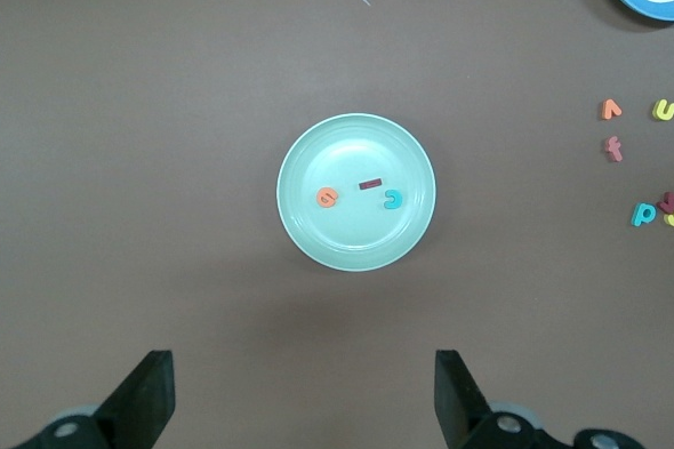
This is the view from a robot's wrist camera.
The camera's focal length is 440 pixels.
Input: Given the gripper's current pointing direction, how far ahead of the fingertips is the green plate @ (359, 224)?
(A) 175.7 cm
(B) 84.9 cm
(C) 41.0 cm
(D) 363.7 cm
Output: C
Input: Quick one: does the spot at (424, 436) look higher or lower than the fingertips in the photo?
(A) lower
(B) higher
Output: A
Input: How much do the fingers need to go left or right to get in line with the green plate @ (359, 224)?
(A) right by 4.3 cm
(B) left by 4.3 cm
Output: A
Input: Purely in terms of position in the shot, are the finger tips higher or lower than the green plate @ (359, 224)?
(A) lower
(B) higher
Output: A
